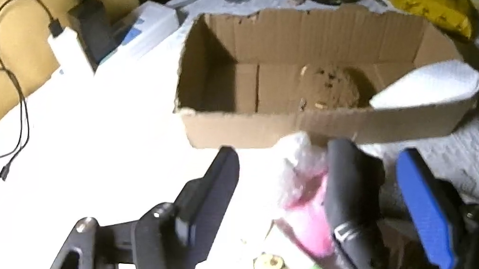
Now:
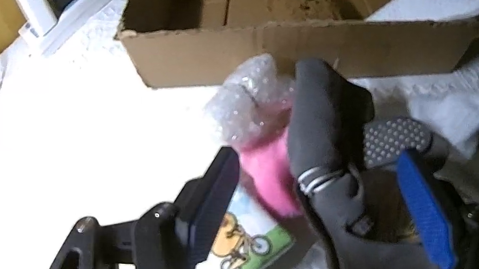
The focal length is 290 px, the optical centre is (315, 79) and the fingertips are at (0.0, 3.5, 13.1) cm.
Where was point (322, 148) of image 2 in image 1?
[352, 208]
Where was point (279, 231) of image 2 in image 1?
[316, 268]
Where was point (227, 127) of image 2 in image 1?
[276, 192]
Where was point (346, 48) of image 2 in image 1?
[364, 125]
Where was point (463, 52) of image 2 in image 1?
[459, 119]
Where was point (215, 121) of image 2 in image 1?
[266, 187]
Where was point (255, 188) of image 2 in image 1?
[294, 235]
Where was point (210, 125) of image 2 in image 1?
[262, 190]
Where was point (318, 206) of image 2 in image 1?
[349, 249]
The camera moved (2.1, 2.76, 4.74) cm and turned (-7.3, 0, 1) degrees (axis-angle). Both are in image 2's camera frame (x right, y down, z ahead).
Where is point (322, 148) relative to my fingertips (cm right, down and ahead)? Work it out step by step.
In image 1: (352, 208)
Lens distortion: too large to triangulate
Depth ~ 12.3 cm
Right of the camera = (x - centre x) * depth / focal length = (322 - 315) * 12.3 / 290 = 0.3 cm
Down from the camera = (y - centre y) * depth / focal length = (148 - 79) * 12.3 / 290 = 2.9 cm
From the fingertips = (right, down, depth) - fingertips = (0.3, 2.9, 12.3) - (0.0, 3.5, 13.1) = (0.3, -0.6, -0.8) cm
Is that point where the fingertips would close? yes
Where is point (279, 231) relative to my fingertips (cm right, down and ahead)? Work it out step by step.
In image 1: (316, 268)
Lens distortion: too large to triangulate
Depth ~ 12.9 cm
Right of the camera ~ -1.8 cm
Down from the camera ~ 7.6 cm
From the fingertips = (right, down, depth) - fingertips = (-1.8, 7.6, 12.9) - (0.0, 3.5, 13.1) = (-1.8, 4.1, -0.2) cm
Is that point where the fingertips would close? no
